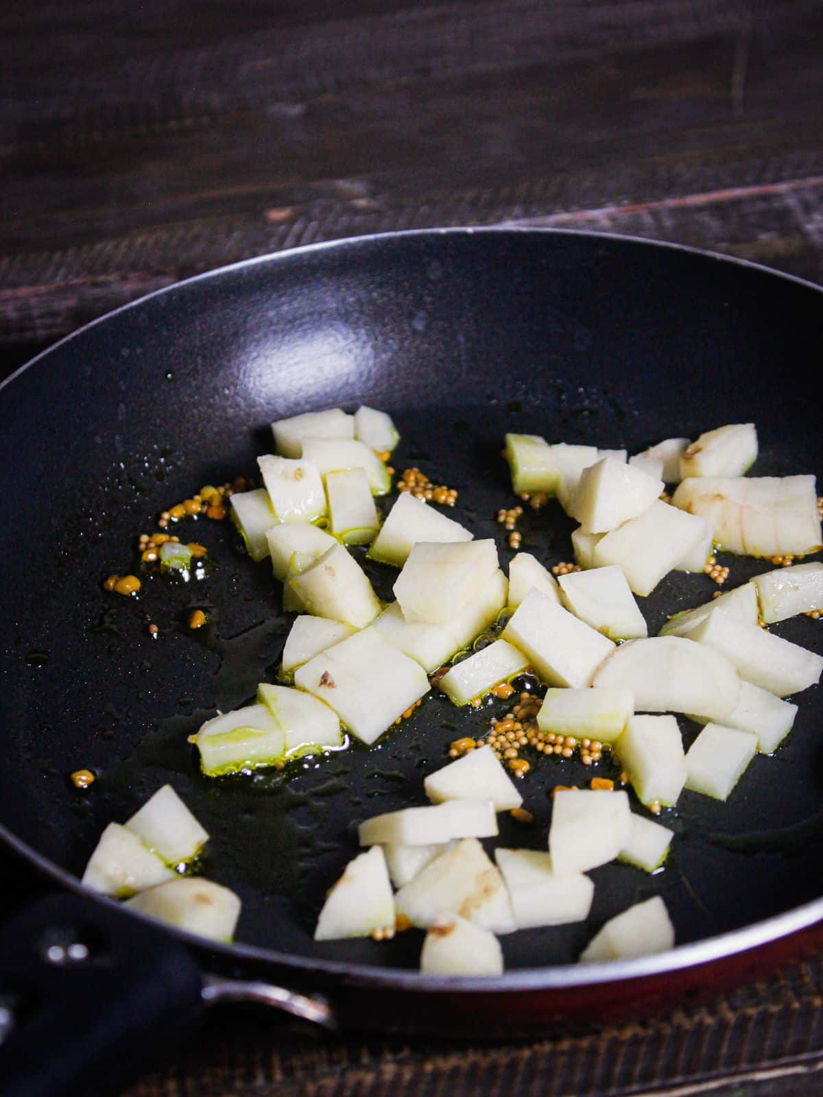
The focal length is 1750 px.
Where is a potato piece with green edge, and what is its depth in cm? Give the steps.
Pixel: (673, 677)
Edge pixels: (605, 664), (738, 688)
Size in the image = sqrt((738 - 605)^2 + (688 - 664)^2) = 135 px
True size ≈ 3.6 cm
Distance from the camera = focal length * true size / size in the image = 1750 * 3.6 / 135 = 46.7 cm
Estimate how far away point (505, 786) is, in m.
0.441
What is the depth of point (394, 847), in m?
0.425
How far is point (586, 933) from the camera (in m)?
0.415
